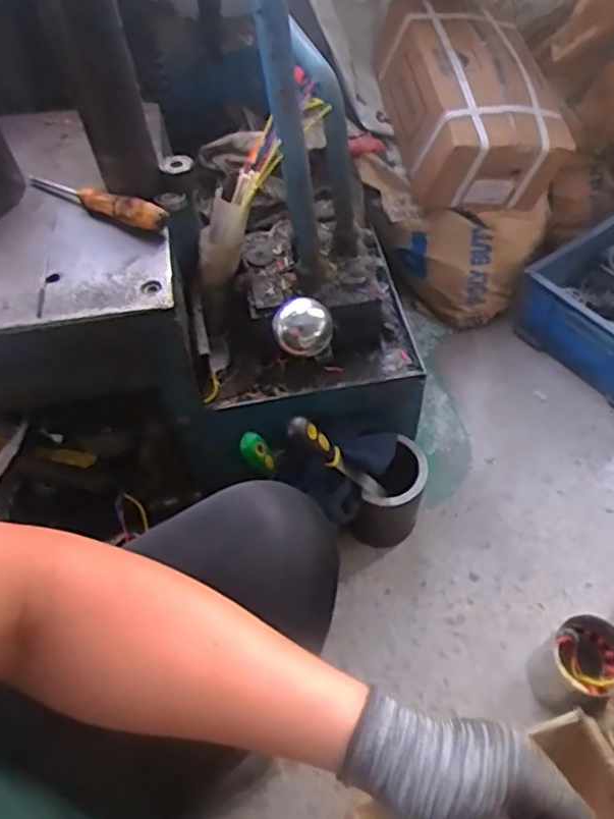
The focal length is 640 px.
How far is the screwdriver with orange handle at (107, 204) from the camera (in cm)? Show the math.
Edges: (28, 180), (165, 220)
Physical span ≈ 15.2 cm
Span in the image = √((165 − 28)² + (220 − 180)²) = 143 px
Distance from the camera = focal length × physical span ÷ span in the image = 640 × 15.2 ÷ 143 = 68.0 cm
